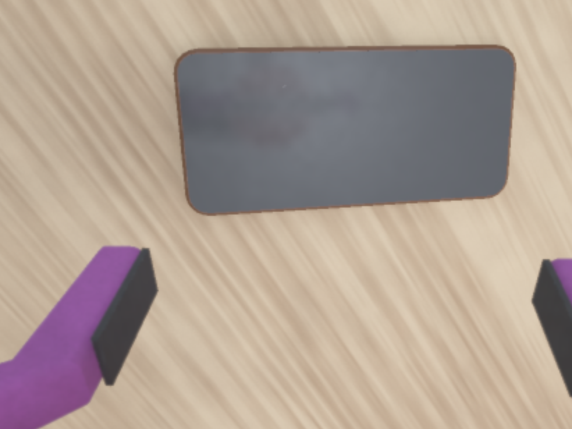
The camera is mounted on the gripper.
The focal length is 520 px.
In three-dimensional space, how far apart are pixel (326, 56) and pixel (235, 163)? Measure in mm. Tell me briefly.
Approximately 62 millimeters.
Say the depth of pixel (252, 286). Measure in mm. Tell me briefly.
265 millimeters, roughly.
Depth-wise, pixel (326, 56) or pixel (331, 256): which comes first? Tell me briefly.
Pretty sure it's pixel (326, 56).
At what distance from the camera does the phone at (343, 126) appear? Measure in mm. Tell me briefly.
I'd say 230 millimeters.
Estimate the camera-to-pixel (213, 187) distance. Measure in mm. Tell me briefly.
About 238 millimeters.
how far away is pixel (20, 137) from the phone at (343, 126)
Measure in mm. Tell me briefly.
139 millimeters
